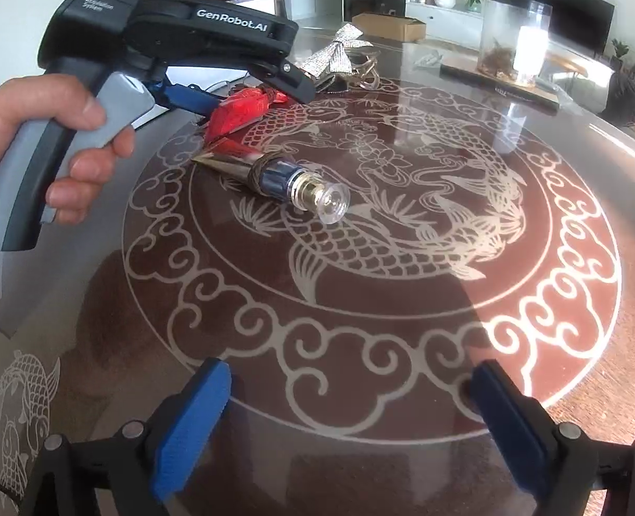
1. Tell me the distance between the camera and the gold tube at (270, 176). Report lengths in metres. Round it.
About 0.17 m
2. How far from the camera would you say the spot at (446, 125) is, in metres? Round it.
About 0.23 m
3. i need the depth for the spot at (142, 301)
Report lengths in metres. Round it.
About 0.15 m
